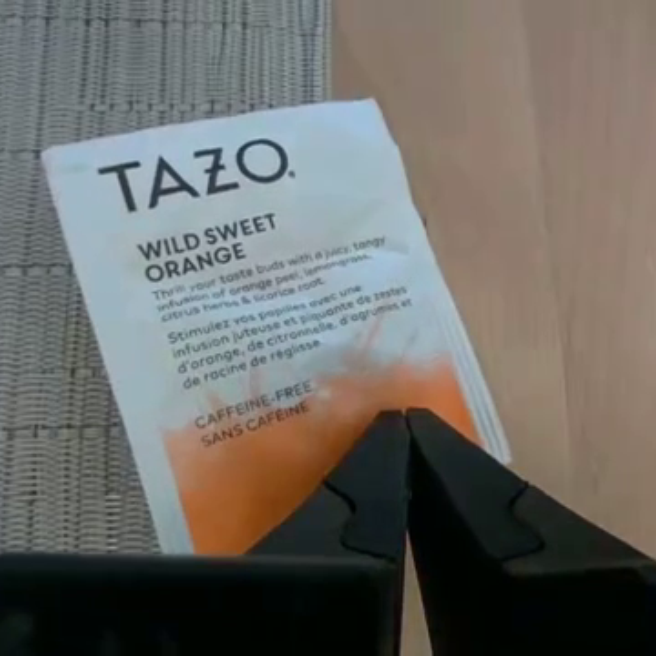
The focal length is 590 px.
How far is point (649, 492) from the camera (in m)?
0.107
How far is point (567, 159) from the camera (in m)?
0.119
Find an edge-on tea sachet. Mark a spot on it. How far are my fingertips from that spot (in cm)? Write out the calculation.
Where the fingertips would meet: pixel (384, 437), depth ~ 11.0 cm
Edge-on tea sachet: pixel (277, 327), depth ~ 10.7 cm
Ahead = object depth - fingertip depth = 10.7 - 11.0 = -0.3 cm
Right of the fingertips ~ -1.9 cm
Down from the fingertips ~ -2.0 cm
Total distance = sqrt(ahead**2 + right**2 + down**2) = sqrt((-0.3)**2 + (-1.9)**2 + (-2.0)**2) = 2.8 cm
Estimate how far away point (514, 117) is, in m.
0.120
